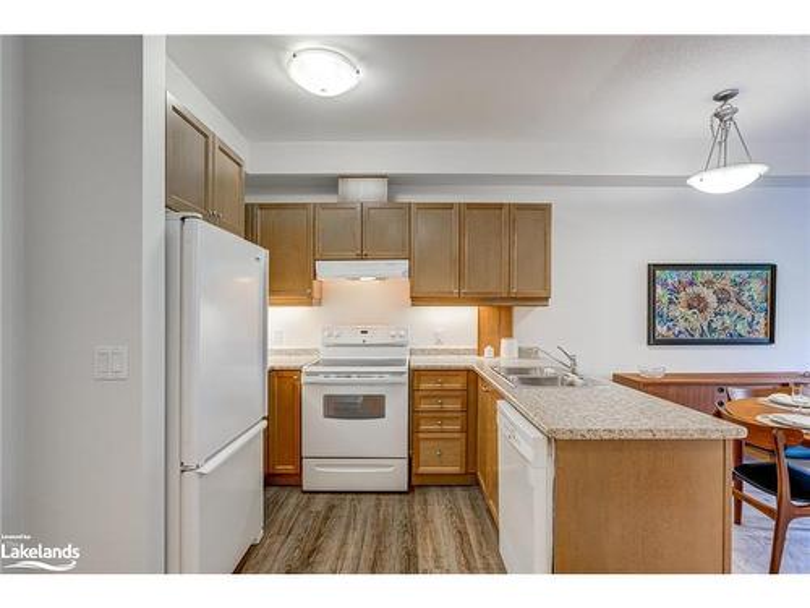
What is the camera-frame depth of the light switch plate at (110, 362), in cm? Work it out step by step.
Edge pixels: (93, 362), (128, 362)
True size across the line of sight ≈ 12.3 cm
Size in pixels = 128 - 93 = 35 px
Focal length ≈ 400 px
Depth = focal length · true size / size in pixels = 400 · 12.3 / 35 = 140.6 cm
